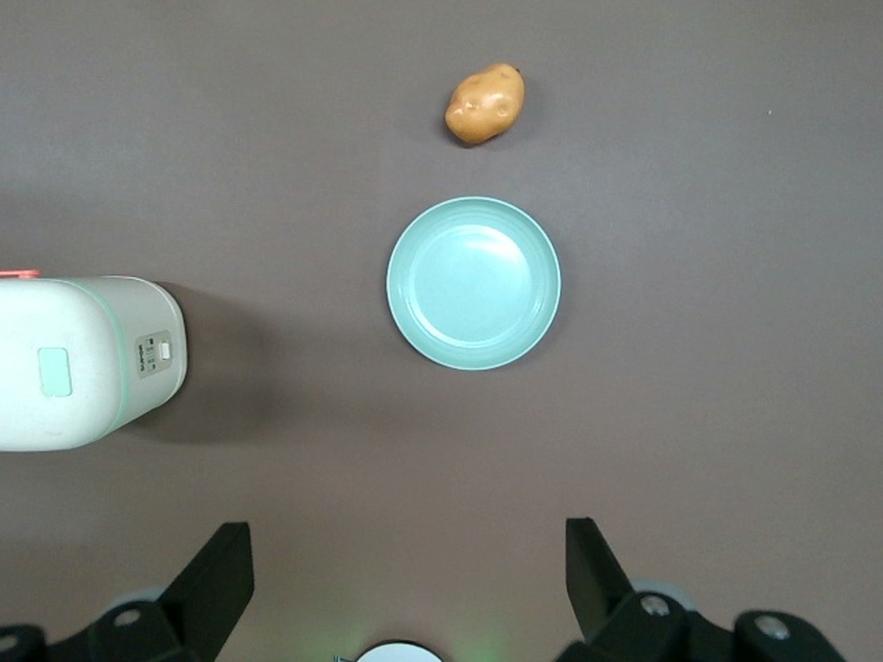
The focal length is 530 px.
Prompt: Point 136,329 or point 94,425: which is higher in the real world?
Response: Point 94,425.

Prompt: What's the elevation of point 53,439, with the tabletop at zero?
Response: 0.177 m.

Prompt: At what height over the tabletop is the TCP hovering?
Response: 0.487 m.

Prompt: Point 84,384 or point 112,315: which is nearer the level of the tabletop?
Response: Point 112,315.

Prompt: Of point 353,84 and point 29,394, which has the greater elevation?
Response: Point 29,394.

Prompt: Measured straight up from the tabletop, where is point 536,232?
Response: 0.022 m.

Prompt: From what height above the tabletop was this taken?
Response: 0.633 m.

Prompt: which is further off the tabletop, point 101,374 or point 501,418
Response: Point 101,374.

